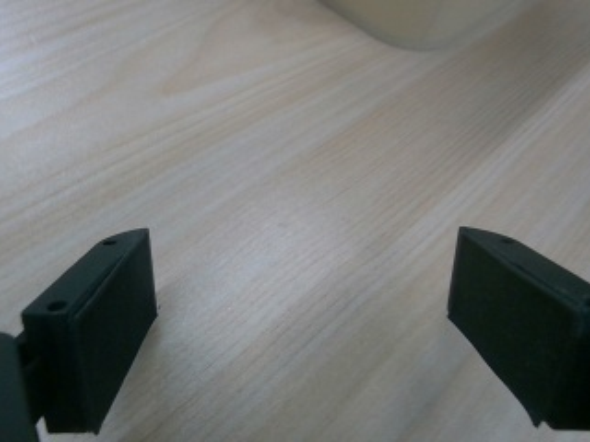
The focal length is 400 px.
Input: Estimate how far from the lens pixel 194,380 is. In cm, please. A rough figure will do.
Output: Approx. 10 centimeters.
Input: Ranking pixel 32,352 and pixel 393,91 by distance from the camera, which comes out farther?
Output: Pixel 393,91.
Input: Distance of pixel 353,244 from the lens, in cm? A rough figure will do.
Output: Approx. 13 centimeters.
